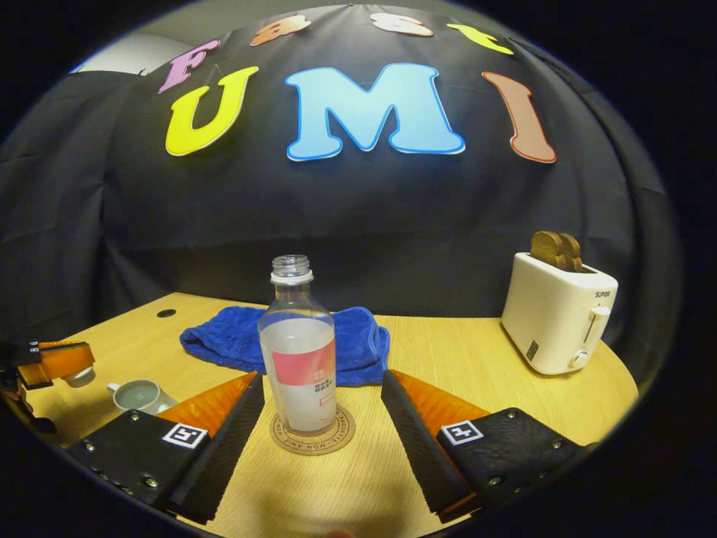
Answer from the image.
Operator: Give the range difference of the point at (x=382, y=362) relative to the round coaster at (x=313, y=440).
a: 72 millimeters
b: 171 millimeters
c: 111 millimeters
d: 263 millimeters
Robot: c
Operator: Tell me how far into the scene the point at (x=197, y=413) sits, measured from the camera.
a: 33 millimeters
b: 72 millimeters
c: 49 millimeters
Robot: b
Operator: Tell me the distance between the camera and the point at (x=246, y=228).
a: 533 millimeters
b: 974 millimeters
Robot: a
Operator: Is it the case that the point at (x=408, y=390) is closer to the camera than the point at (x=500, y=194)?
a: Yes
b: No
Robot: a
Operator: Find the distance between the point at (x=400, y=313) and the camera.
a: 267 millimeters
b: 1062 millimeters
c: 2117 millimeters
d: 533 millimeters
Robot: d
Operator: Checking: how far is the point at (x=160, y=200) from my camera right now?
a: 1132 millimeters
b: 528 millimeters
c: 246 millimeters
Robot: b
